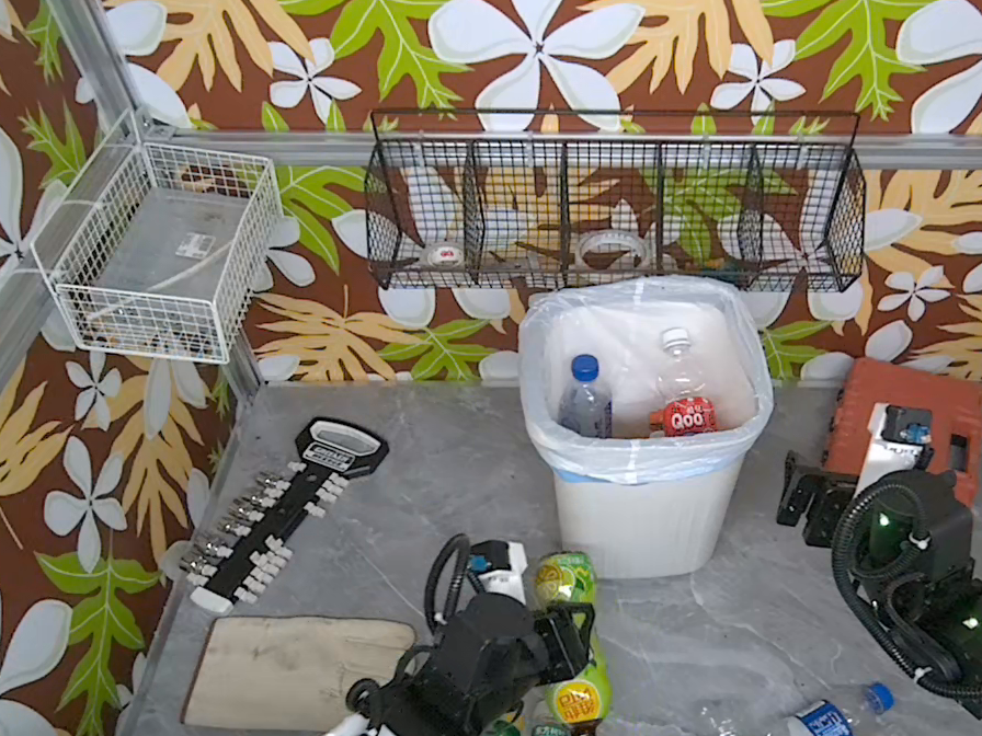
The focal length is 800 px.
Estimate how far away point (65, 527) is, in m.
0.843
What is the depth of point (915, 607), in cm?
60.3
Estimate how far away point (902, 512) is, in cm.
57.9
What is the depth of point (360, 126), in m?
0.940
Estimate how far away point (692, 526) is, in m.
0.912
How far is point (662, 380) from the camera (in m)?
0.945
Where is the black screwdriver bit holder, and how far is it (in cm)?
(227, 570), 101.4 cm
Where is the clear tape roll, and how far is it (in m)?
(607, 245), 0.997 m
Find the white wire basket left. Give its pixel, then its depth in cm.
(156, 251), 86.5 cm
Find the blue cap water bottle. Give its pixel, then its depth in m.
(822, 732), 0.843 m
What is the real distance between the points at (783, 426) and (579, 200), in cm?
45.0
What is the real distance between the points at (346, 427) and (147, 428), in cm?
25.5
